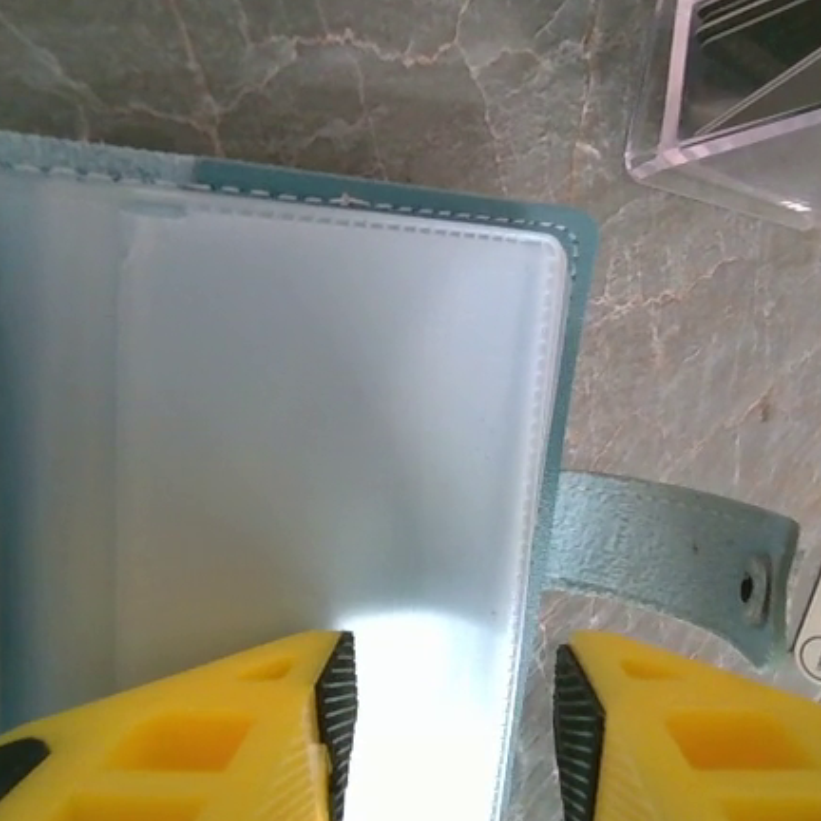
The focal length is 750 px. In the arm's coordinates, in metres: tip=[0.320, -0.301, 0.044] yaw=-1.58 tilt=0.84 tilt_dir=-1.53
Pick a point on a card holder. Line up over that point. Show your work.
Card holder: at (284, 481)
Where the gripper would land: (422, 642)
Offset right in the image ≈ -0.012 m
Offset up in the image ≈ 0.026 m
Image right, in the arm's axes = (cos(yaw), sin(yaw)) = (cos(-1.58), sin(-1.58)) = (-0.009, -1.000)
Image up, in the arm's axes = (-sin(yaw), cos(yaw)) = (1.000, -0.009)
Move = offset right * image right + offset up * image up = -0.012 * (-0.009, -1.000) + 0.026 * (1.000, -0.009) = (0.026, 0.012) m
Goal = tip + move = (0.320, -0.301) + (0.026, 0.012) = (0.346, -0.289) m
Distance to move = sqrt(0.026^2 + 0.012^2) = 0.029 m
Already lined up (within 0.02 m)? 0.029 >= 0.02, so no
